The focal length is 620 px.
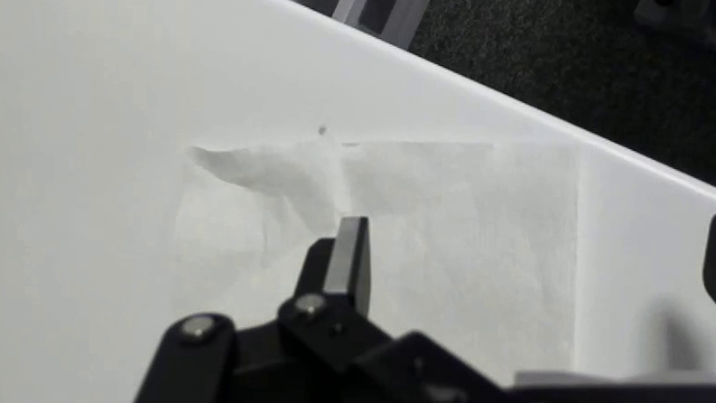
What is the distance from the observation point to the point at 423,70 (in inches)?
8.39

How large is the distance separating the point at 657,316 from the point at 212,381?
0.445 ft

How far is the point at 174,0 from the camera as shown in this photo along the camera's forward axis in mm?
264

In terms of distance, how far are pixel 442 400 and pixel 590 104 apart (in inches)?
40.81

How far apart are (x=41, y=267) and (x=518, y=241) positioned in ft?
0.70

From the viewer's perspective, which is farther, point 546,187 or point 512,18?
point 512,18

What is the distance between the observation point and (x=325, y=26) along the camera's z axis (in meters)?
0.23

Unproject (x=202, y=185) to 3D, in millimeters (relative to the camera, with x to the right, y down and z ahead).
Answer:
(-61, -7, 252)

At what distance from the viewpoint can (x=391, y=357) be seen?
0.10 meters

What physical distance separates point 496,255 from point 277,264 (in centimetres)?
8.3

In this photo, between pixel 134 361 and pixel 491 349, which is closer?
pixel 491 349

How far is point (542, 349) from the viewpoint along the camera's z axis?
193 millimetres

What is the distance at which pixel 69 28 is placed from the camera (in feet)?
0.95

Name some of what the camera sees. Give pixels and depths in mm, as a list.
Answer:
- loose napkin (466,242): 205 mm

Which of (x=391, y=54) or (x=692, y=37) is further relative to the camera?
(x=692, y=37)

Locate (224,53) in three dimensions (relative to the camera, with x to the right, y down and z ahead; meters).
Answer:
(-0.053, -0.060, 0.251)

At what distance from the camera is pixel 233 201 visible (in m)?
0.25

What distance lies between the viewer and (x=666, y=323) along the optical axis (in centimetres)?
17.7
